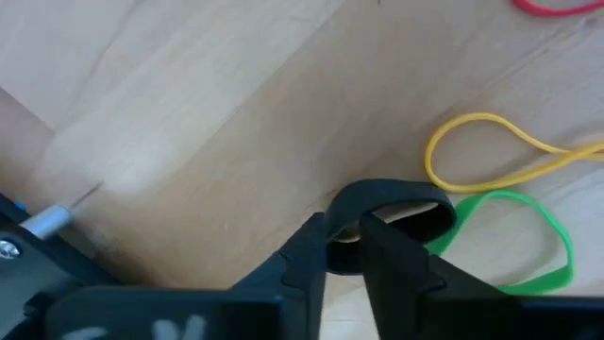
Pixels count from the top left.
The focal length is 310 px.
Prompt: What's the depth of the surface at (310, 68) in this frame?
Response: Approx. 101 millimetres.

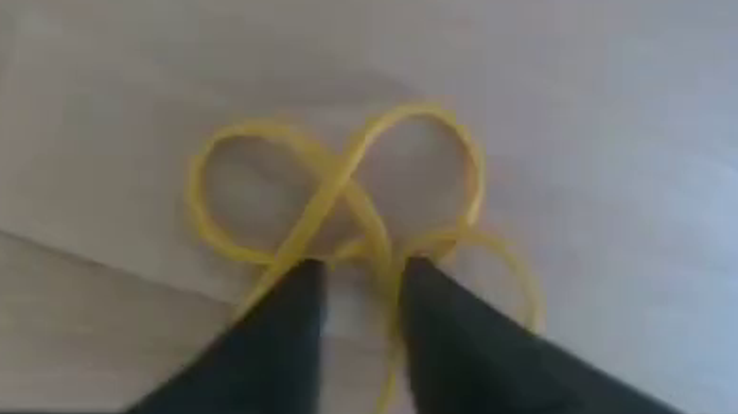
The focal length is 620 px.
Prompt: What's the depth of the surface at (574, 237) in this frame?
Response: Approx. 108 millimetres.

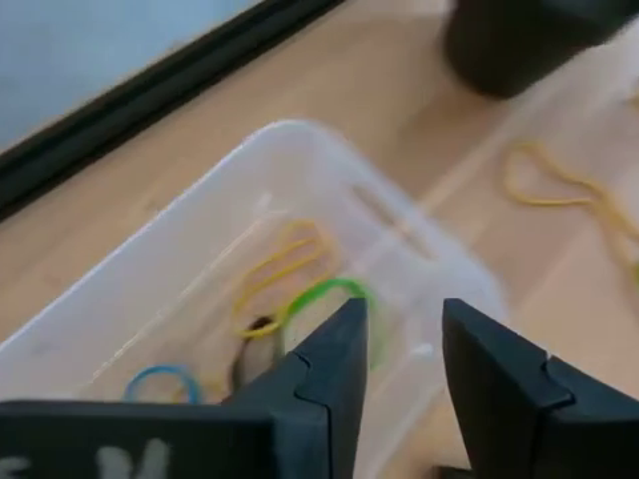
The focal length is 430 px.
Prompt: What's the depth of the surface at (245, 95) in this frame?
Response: Approx. 287 millimetres.

